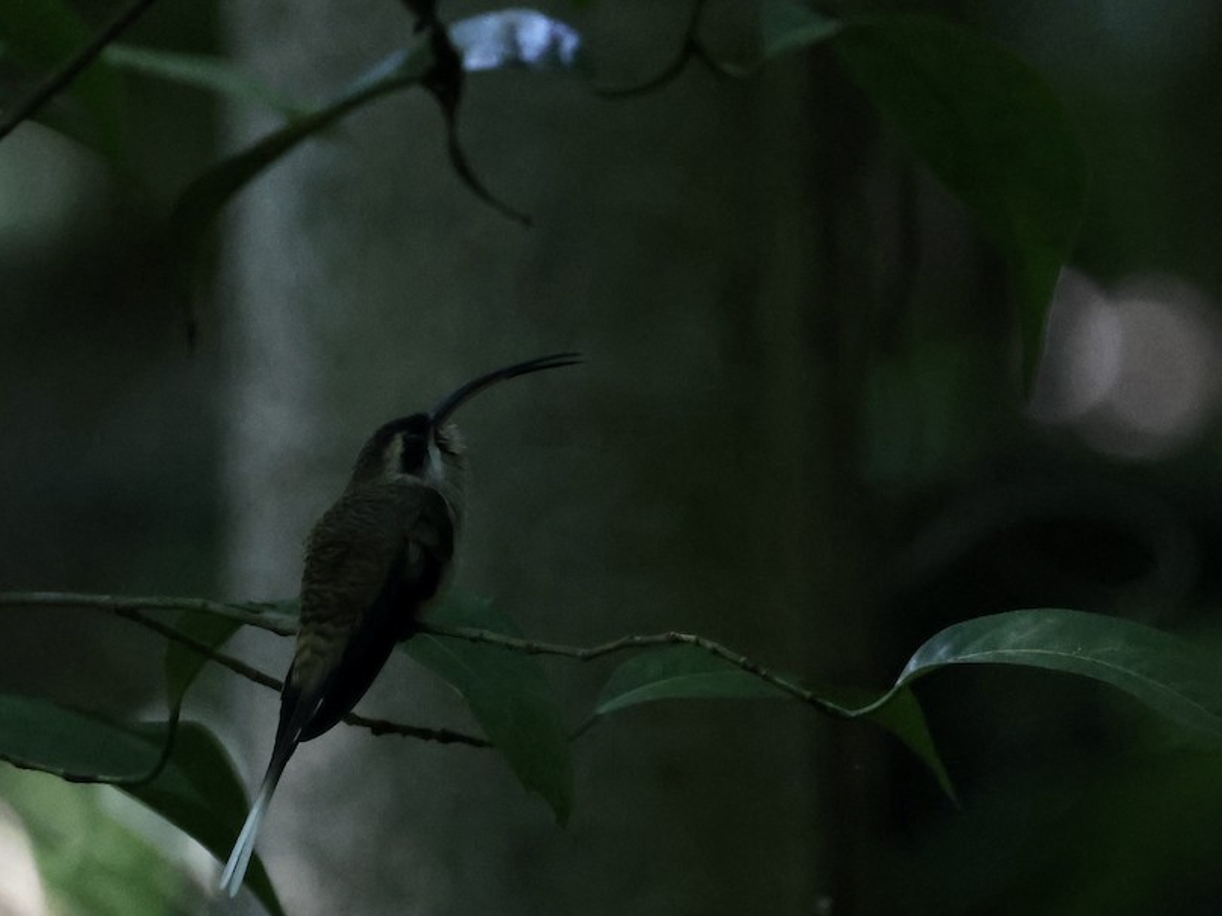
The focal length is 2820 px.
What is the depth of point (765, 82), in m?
0.99
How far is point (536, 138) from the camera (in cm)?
96.2
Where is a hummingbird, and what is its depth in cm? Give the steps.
Pixel: (371, 576)
Endpoints: (220, 881), (497, 370)
Size in pixels = √((497 - 220)² + (881 - 370)²) = 581 px
True size ≈ 14.6 cm
Distance = focal length × true size / size in pixels = 2820 × 14.6 / 581 = 70.9 cm
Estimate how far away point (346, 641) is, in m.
0.68
